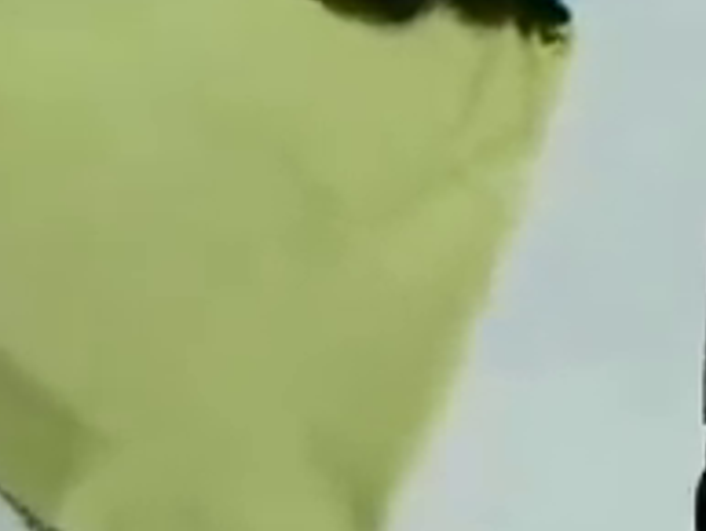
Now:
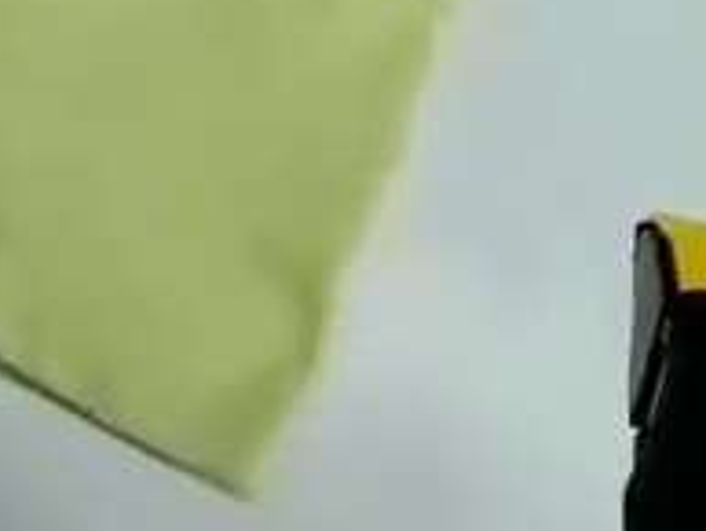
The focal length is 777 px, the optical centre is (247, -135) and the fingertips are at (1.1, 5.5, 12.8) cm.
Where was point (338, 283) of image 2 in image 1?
[395, 487]
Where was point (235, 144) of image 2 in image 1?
[307, 360]
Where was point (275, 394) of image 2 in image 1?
out of view
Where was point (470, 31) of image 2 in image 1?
[531, 241]
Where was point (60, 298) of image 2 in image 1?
[137, 493]
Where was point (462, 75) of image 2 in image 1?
[524, 284]
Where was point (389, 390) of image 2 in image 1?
out of view
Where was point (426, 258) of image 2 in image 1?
[476, 461]
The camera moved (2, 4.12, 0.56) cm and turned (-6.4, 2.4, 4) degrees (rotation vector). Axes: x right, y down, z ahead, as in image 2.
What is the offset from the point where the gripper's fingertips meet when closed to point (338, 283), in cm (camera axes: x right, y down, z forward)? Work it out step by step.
Same point in image 1: (395, 487)
Lens distortion: too large to triangulate
Estimated depth ≈ 15.9 cm
Right of the camera ≈ 2.1 cm
Down from the camera ≈ 9.6 cm
Offset = (right, down, depth) - fingertips = (2.1, 9.6, 15.9) - (1.1, 5.5, 12.8) = (1.0, 4.1, 3.1) cm
Between the fingers? no
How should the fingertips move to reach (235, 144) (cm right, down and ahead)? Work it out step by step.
Same point in image 1: (307, 360)
Lens distortion: too large to triangulate
Estimated depth ≈ 18.6 cm
Right of the camera ≈ -0.3 cm
Down from the camera ≈ 7.0 cm
Offset = (right, down, depth) - fingertips = (-0.3, 7.0, 18.6) - (1.1, 5.5, 12.8) = (-1.4, 1.5, 5.8) cm
Between the fingers? no
